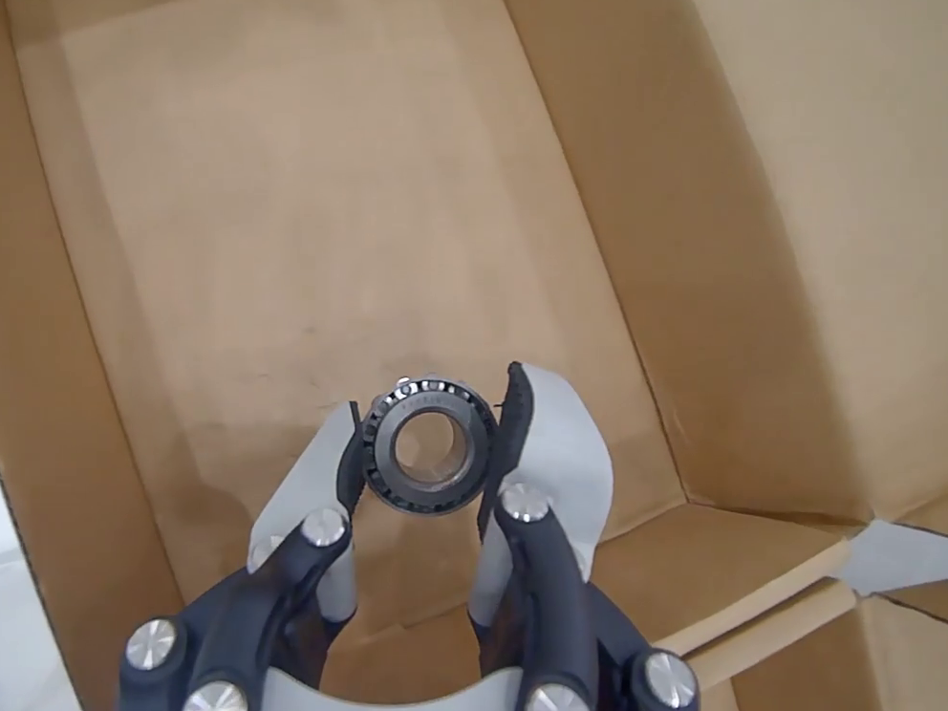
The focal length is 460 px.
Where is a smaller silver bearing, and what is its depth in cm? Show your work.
Pixel: (458, 484)
Opposite edges: (411, 513), (439, 377)
Size in the image = √((439 − 411)² + (513 − 377)²) = 139 px
Real size ≈ 3.6 cm
Distance = focal length × real size / size in the image = 460 × 3.6 / 139 = 11.9 cm
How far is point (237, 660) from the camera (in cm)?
6.3
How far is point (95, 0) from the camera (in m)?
0.17
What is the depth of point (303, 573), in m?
0.08
